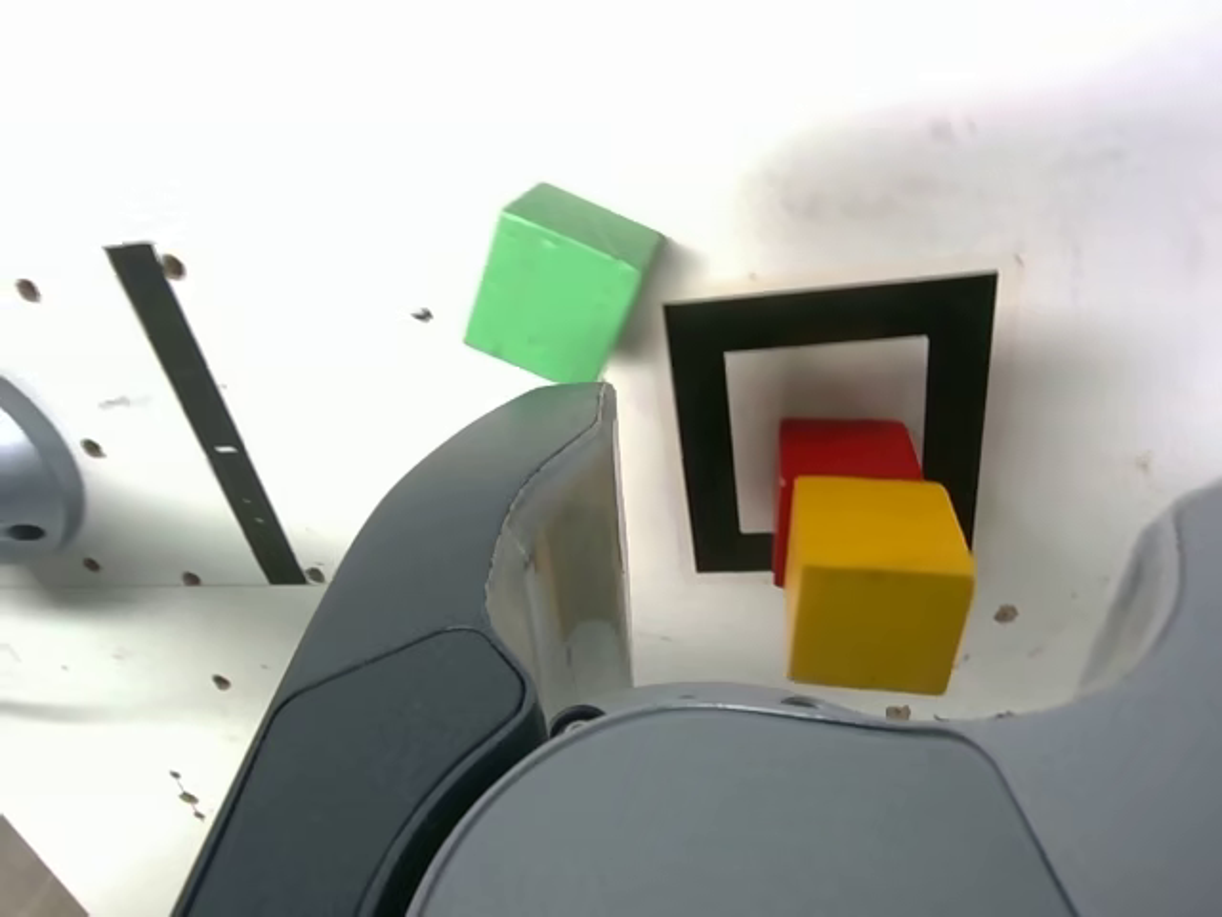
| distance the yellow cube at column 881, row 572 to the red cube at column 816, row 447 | 6.1 centimeters. |
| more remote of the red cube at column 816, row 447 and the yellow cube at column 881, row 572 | The red cube. |
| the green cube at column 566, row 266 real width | 3.9 centimeters. |
